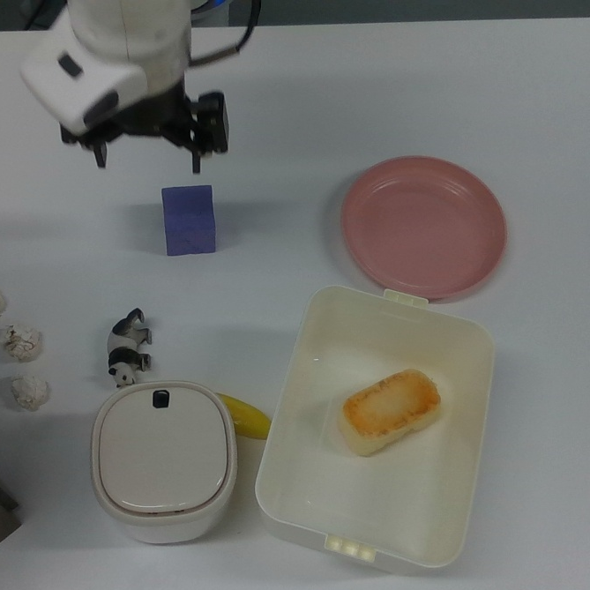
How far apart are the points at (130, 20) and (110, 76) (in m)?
0.050
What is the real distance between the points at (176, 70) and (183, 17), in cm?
4.7
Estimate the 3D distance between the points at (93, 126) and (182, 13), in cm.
20.1
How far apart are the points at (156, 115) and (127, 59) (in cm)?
8.6
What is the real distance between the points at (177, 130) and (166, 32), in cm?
17.0
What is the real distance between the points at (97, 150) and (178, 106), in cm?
11.7
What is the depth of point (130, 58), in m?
0.556
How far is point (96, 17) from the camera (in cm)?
52.7
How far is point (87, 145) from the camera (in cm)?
72.8
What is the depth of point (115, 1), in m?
0.503
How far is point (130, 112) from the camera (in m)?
0.632
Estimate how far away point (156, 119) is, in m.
0.646
